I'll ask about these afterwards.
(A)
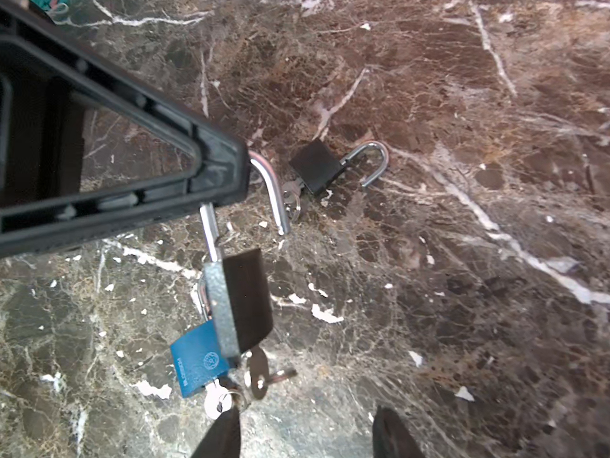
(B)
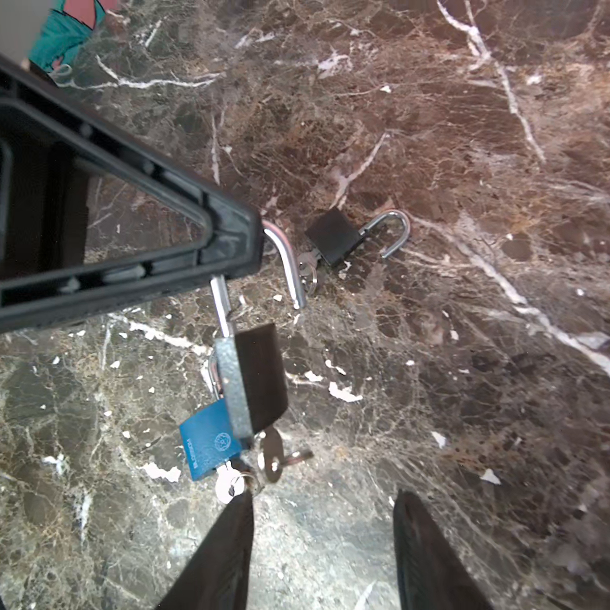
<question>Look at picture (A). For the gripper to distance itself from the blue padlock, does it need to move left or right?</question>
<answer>right</answer>
